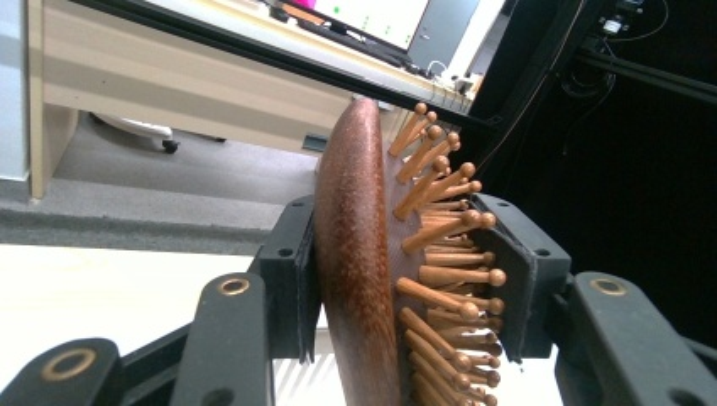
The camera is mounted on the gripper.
Q1. Is the spot at pixel 112,283 farther from the camera than the spot at pixel 611,164?
A1. No.

Q2. Work out whether the spot at pixel 629,251 or the spot at pixel 88,345 is the more distant one.
A2. The spot at pixel 629,251.

Q3. Looking at this photo, what's the depth of the spot at pixel 310,335 (metres)?
A3. 0.084 m.

Q4. I'd like to know which is nearer the camera: the spot at pixel 589,210 or the spot at pixel 443,247.
A4. The spot at pixel 443,247.

Q5. Checking: how far is the spot at pixel 589,210 from the spot at pixel 112,283 (metres)?
A5. 1.350 m.

